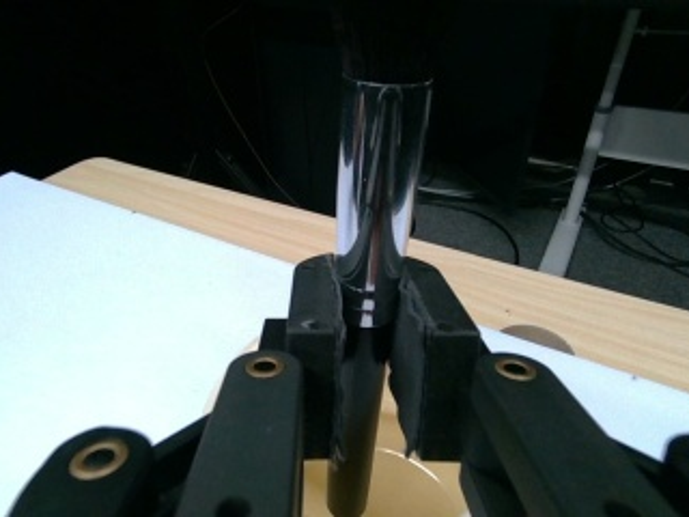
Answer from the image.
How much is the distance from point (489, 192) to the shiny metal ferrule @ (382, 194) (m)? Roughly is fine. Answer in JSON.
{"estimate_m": 1.5}
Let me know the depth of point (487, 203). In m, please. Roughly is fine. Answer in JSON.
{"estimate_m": 1.7}
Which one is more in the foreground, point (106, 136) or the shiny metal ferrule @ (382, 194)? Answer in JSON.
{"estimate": "shiny metal ferrule @ (382, 194)"}
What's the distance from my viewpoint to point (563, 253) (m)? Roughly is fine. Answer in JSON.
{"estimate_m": 1.4}
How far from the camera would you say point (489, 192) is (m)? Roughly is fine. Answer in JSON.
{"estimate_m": 1.5}
